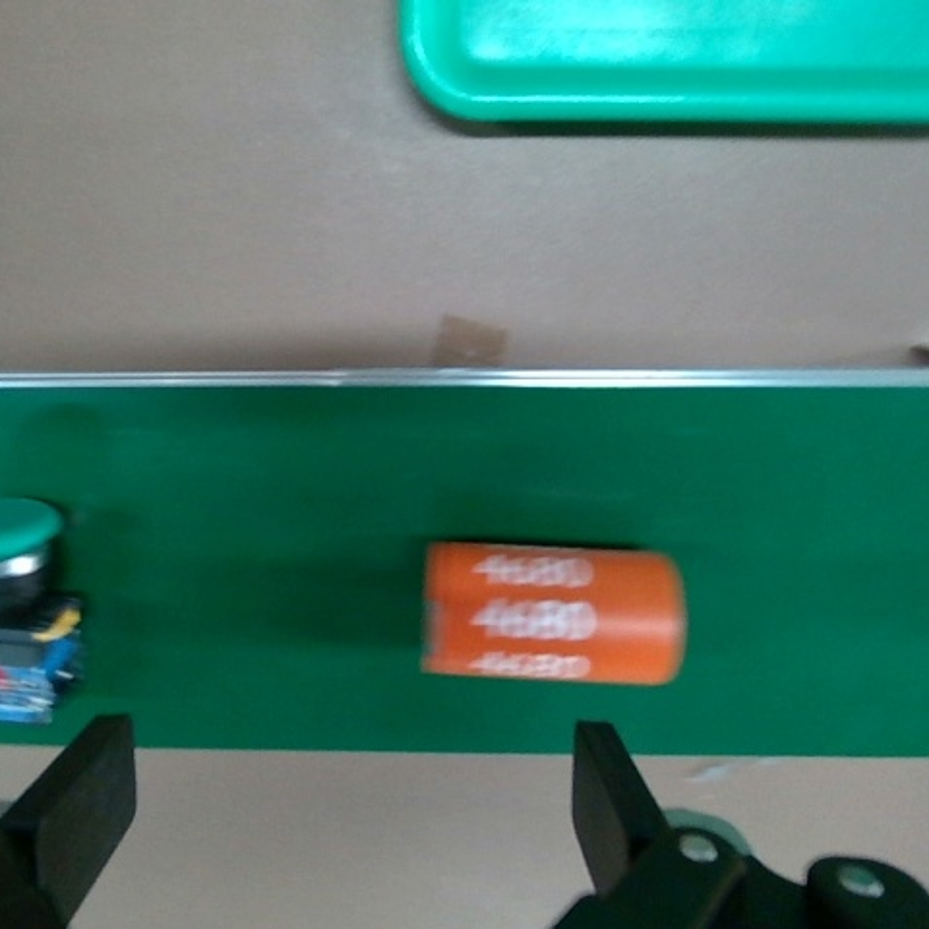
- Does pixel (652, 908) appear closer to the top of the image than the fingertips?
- no
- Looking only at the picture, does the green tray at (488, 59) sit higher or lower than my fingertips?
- higher
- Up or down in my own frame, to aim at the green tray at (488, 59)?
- up
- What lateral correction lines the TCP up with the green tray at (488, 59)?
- right 42 mm
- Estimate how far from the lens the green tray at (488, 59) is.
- about 282 mm
